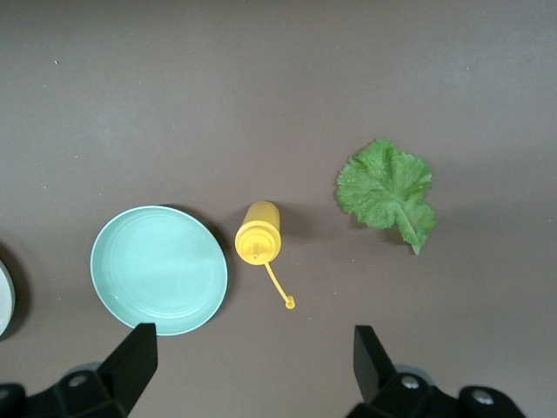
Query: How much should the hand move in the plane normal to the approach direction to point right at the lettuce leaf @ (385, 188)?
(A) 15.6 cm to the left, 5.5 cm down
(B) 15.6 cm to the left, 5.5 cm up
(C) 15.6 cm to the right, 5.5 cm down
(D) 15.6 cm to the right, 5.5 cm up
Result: (D) 15.6 cm to the right, 5.5 cm up
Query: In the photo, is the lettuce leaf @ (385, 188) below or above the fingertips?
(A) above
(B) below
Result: (A) above
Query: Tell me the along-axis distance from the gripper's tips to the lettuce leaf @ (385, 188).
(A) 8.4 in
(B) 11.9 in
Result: (B) 11.9 in
